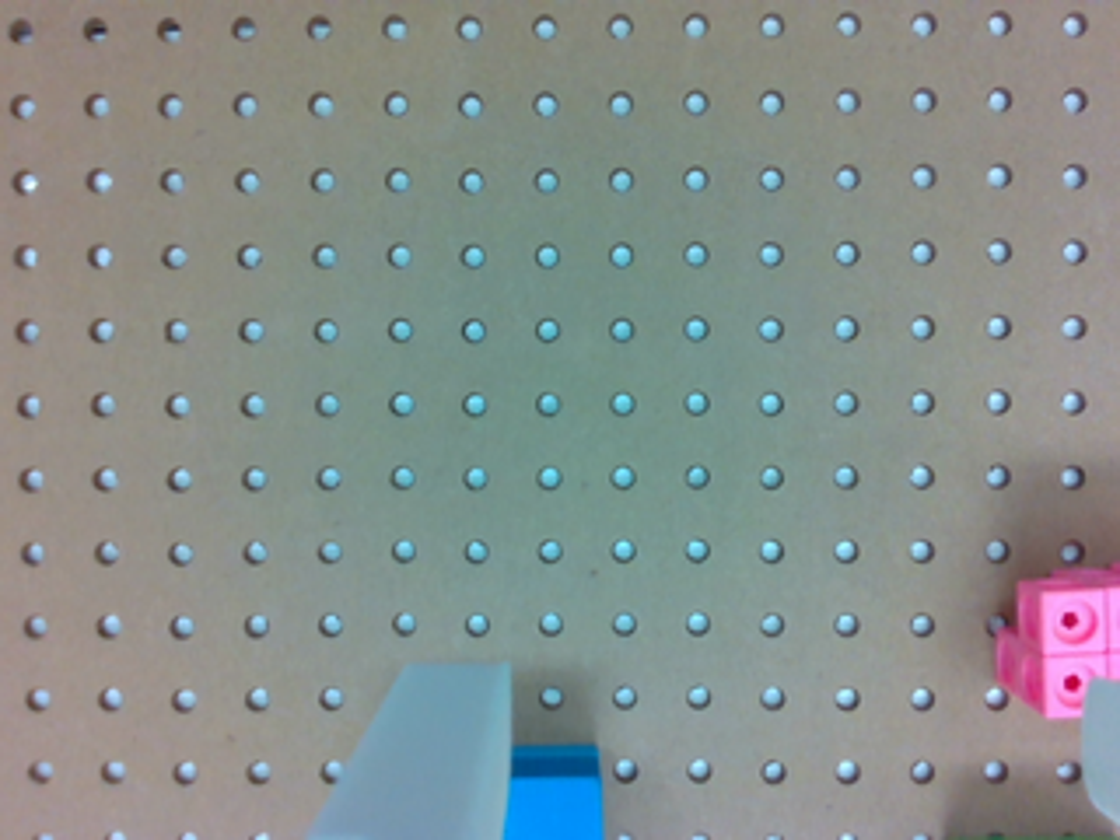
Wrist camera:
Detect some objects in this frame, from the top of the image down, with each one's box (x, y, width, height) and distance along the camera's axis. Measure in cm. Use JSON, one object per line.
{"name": "pink plastic cube", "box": [1018, 578, 92, 76], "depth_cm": 32.4}
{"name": "pink plastic cube", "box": [998, 630, 115, 88], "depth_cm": 32.4}
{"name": "blue block", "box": [504, 746, 102, 94], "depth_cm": 33.3}

